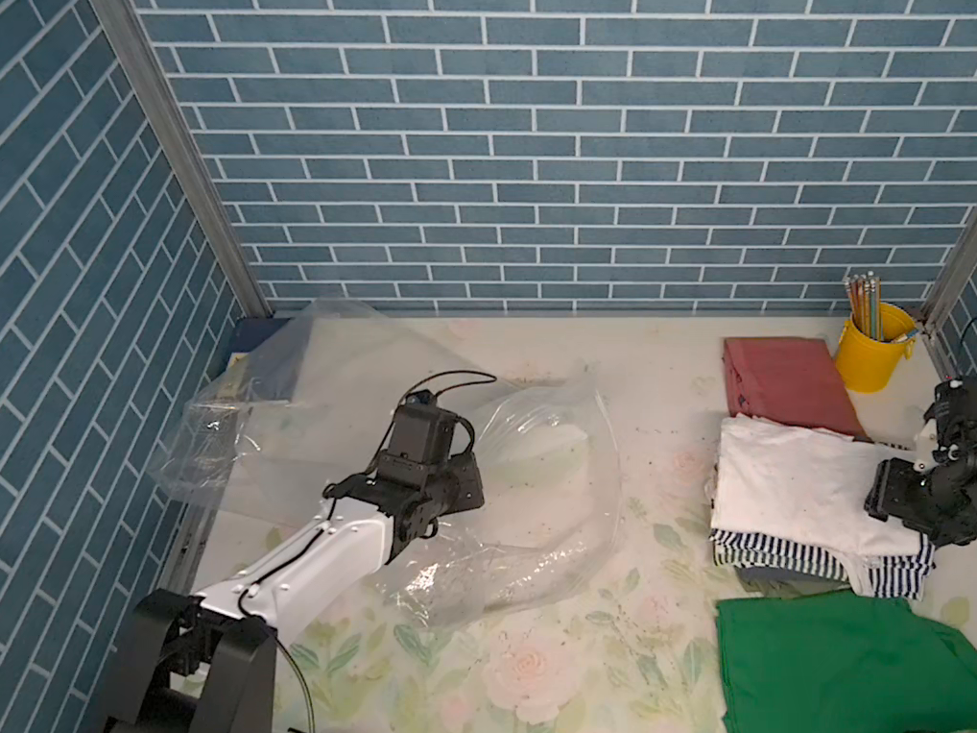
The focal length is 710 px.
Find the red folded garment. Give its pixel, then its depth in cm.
(798, 380), 113.1 cm
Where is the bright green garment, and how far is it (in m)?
(809, 671), 0.849 m
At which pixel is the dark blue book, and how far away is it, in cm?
(267, 354), 115.3 cm
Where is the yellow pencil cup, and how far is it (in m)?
(867, 367), 1.127 m
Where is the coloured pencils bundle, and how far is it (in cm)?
(864, 289), 104.3 cm
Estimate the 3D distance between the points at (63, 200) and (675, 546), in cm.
84.0
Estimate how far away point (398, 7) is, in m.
0.87
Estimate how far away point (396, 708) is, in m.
0.83
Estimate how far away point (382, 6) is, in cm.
86.4
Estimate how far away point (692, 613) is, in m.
0.90
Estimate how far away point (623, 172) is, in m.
1.05
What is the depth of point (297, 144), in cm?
100.9
